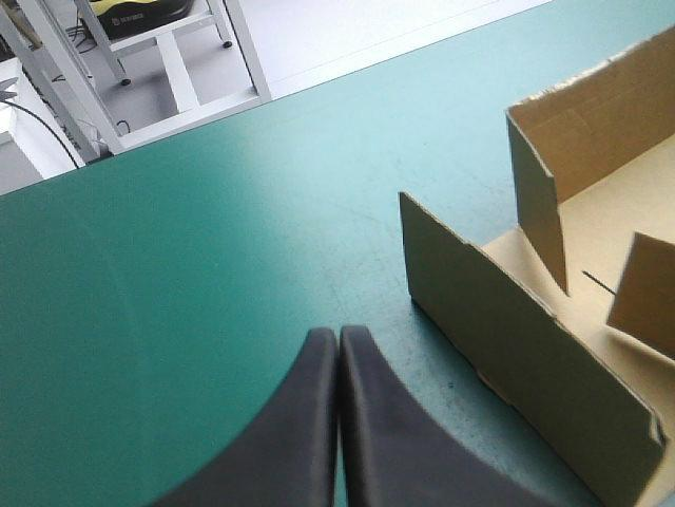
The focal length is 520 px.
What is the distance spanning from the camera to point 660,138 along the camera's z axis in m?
0.455

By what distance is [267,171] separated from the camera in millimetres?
533

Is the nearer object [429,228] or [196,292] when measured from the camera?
[429,228]

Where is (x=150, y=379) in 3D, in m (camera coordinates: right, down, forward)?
(-0.132, 0.110, 0.380)

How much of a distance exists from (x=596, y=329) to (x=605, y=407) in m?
0.123

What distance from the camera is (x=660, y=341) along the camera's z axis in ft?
1.016

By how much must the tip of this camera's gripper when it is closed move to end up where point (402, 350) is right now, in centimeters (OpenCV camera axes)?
(4.7, 5.5, 24.6)

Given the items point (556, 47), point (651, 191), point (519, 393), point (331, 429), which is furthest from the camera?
point (556, 47)

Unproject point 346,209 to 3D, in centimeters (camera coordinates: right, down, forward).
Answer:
(1.2, -1.6, 47.4)

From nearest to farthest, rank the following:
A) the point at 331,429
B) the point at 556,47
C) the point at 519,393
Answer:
the point at 331,429 < the point at 519,393 < the point at 556,47

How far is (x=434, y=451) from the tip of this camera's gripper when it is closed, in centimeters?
5.1

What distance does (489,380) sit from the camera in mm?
336

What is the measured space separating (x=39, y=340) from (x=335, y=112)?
36.5 cm

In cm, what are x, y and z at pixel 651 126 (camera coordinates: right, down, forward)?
(26.2, -8.3, 43.5)

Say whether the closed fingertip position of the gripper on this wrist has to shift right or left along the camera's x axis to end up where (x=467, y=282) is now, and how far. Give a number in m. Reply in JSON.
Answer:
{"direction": "right", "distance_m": 0.076}

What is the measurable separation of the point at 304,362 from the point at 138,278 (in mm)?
393

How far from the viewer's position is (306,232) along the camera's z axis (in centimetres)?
46.2

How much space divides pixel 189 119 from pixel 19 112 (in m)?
0.582

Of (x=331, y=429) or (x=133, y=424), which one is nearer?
(x=331, y=429)

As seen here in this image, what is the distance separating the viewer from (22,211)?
0.549 metres

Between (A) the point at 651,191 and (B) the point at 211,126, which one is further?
(B) the point at 211,126

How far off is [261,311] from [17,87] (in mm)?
1462

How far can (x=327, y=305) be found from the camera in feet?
1.319

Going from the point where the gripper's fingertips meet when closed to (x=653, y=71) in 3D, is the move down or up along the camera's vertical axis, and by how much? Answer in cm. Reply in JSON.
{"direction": "up", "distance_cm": 14.9}

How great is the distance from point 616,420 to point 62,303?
1.363ft

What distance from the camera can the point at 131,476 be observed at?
1.089ft

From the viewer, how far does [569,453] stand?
291mm
